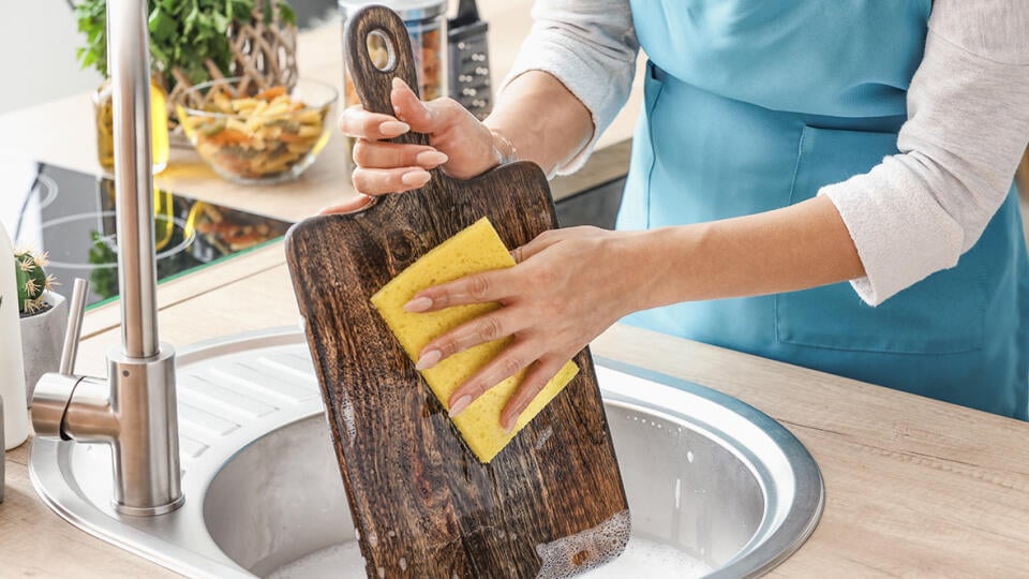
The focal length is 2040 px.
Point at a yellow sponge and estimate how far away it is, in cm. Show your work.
Position in the image: (466, 361)
Edge pixels: (432, 250), (503, 447)
Size in the image = √((503 − 432)² + (447 − 250)²) = 209 px
Actual size ≈ 15.4 cm
Distance = focal length × actual size ÷ size in the image = 2040 × 15.4 ÷ 209 = 150.3 cm
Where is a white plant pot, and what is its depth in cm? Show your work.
Position in the image: (43, 341)
Edge pixels: (28, 405), (56, 292)
Size in the image = √((56 − 28)² + (405 − 292)²) = 116 px
Actual size ≈ 9.0 cm
Distance = focal length × actual size ÷ size in the image = 2040 × 9.0 ÷ 116 = 158.3 cm
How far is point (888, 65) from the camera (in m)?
1.665
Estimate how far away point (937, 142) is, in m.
1.568
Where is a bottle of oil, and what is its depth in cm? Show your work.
Position in the image: (109, 125)
Edge pixels: (97, 120), (167, 131)
Size in the image = √((167 − 97)² + (131 − 120)²) = 71 px
Actual size ≈ 7.7 cm
Distance = focal length × actual size ÷ size in the image = 2040 × 7.7 ÷ 71 = 221.2 cm
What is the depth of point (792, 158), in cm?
176.9
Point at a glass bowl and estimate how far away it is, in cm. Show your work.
Position in the image: (256, 127)
Edge pixels: (179, 120), (329, 129)
Size in the image = √((329 − 179)² + (129 − 120)²) = 150 px
Actual size ≈ 16.2 cm
Distance = focal length × actual size ÷ size in the image = 2040 × 16.2 ÷ 150 = 220.3 cm
